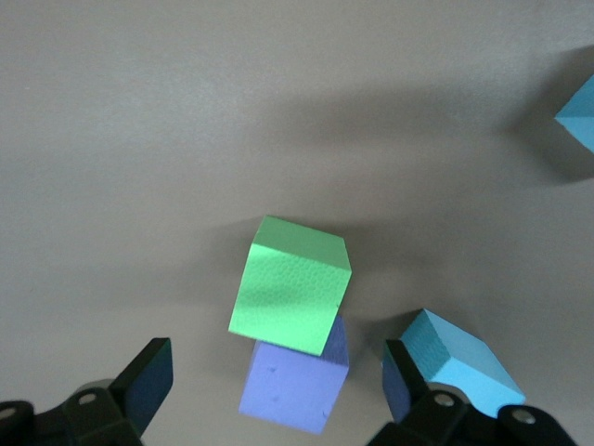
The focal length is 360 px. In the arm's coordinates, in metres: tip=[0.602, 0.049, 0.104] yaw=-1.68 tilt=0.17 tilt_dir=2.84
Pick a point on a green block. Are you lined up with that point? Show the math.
Green block: at (293, 284)
Going straight down, the gripper lands at: (285, 309)
Offset right in the picture ≈ 0.005 m
Offset up in the picture ≈ 0.017 m
Picture right, in the arm's axes = (cos(yaw), sin(yaw)) = (cos(-1.68), sin(-1.68)) = (-0.109, -0.994)
Picture up, in the arm's axes = (-sin(yaw), cos(yaw)) = (0.994, -0.109)
Move = offset right × picture right + offset up × picture up = 0.005 × (-0.109, -0.994) + 0.017 × (0.994, -0.109) = (0.016, -0.007) m
New position = tip + move = (0.602, 0.049) + (0.016, -0.007) = (0.618, 0.042) m
Length of the move = √(0.016² + (-0.007)²) = 0.017 m
Lined up (within 0.02 m)? 0.017 < 0.02, so yes
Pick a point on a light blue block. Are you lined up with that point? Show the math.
Light blue block: at (456, 357)
Going straight down, the gripper lands at: (285, 309)
Offset right in the picture ≈ 0.107 m
Offset up in the picture ≈ -0.039 m
Picture right, in the arm's axes = (cos(yaw), sin(yaw)) = (cos(-1.68), sin(-1.68)) = (-0.109, -0.994)
Picture up, in the arm's axes = (-sin(yaw), cos(yaw)) = (0.994, -0.109)
Move = offset right × picture right + offset up × picture up = 0.107 × (-0.109, -0.994) + (-0.039) × (0.994, -0.109) = (-0.050, -0.102) m
New position = tip + move = (0.602, 0.049) + (-0.050, -0.102) = (0.552, -0.053) m
Length of the move = √((-0.050)² + (-0.102)²) = 0.114 m
Lined up (within 0.02 m)? 0.114 ≥ 0.02, so no
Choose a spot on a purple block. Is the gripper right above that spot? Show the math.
Purple block: at (297, 385)
Going straight down, the gripper lands at: (285, 309)
Offset right in the picture ≈ 0.005 m
Offset up in the picture ≈ -0.057 m
Picture right, in the arm's axes = (cos(yaw), sin(yaw)) = (cos(-1.68), sin(-1.68)) = (-0.109, -0.994)
Picture up, in the arm's axes = (-sin(yaw), cos(yaw)) = (0.994, -0.109)
Move = offset right × picture right + offset up × picture up = 0.005 × (-0.109, -0.994) + (-0.057) × (0.994, -0.109) = (-0.057, 0.001) m
New position = tip + move = (0.602, 0.049) + (-0.057, 0.001) = (0.545, 0.050) m
Length of the move = √((-0.057)² + 0.001²) = 0.057 m
Lined up (within 0.02 m)? 0.057 ≥ 0.02, so no
